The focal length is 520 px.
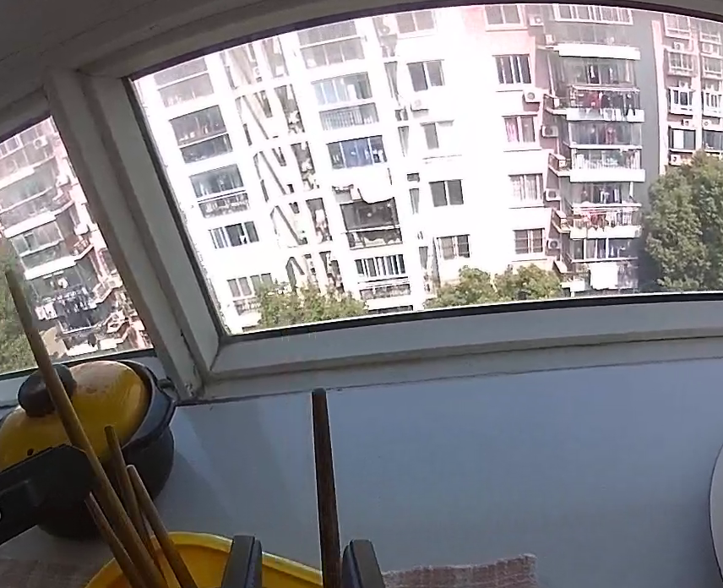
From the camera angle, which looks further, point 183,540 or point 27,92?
point 27,92

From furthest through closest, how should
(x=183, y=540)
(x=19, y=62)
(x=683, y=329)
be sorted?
(x=683, y=329) > (x=19, y=62) > (x=183, y=540)

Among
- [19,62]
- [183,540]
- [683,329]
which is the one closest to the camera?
[183,540]

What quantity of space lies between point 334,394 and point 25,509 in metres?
0.357

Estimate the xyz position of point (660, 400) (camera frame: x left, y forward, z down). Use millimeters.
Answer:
(-258, 387, 74)

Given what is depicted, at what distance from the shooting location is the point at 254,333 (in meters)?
0.521

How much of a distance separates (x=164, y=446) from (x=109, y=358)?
8.83 inches

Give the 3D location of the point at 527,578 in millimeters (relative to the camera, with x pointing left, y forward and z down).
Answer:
(-105, 266, 162)

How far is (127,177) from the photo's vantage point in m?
0.400

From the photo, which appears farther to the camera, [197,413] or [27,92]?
[197,413]

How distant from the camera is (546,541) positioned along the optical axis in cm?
29.3

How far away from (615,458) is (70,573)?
430mm

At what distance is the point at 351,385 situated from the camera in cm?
46.7

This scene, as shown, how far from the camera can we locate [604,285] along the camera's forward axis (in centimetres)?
47.8

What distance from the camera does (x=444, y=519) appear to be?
0.321 meters

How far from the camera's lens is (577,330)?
458 mm

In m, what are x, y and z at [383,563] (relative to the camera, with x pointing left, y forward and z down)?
(-0.017, 0.298, 0.169)

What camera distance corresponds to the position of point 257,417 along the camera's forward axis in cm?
44.9

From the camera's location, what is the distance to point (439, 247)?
471mm

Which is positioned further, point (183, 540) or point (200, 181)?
point (200, 181)

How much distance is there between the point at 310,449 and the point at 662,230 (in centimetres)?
38.9

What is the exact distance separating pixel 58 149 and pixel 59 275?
14.8 centimetres

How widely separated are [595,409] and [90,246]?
49.4cm
